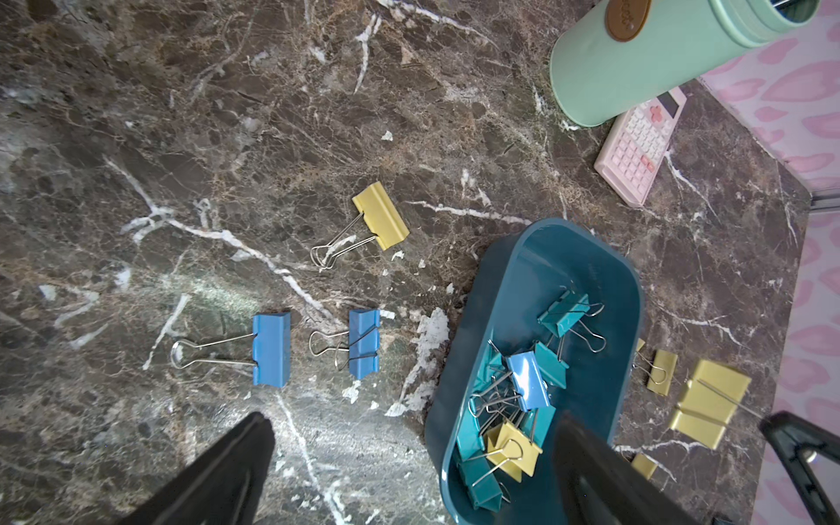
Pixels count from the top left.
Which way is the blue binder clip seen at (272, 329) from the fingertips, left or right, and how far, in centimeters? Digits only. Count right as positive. -10.4
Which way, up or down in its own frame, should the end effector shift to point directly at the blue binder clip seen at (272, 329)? down
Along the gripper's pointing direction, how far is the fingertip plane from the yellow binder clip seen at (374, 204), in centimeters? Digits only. 17.7
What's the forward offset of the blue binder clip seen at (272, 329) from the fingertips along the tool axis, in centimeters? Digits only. 11.6
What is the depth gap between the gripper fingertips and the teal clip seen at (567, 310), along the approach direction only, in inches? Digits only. 7.4
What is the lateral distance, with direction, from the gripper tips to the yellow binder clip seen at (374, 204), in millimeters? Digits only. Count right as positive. -30
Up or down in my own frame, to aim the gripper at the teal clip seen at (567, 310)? down
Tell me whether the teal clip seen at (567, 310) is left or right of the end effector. right
